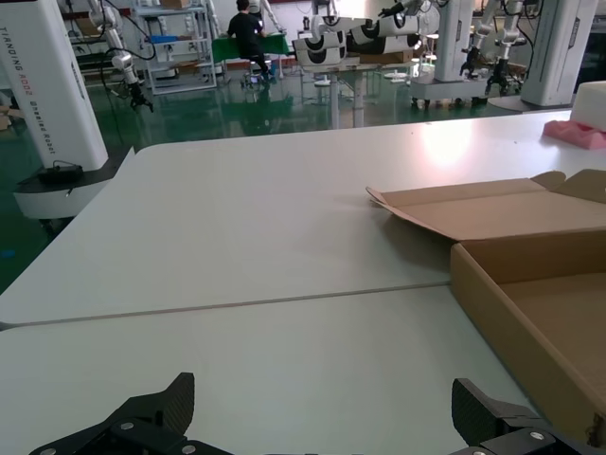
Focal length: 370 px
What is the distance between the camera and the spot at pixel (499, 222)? 0.464 m
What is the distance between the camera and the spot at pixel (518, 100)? 3.488 m
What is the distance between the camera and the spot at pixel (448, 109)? 3.751 m
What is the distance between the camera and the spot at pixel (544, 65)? 2.928 m
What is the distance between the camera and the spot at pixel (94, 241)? 0.521 m
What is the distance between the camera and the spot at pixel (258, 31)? 4.467 m
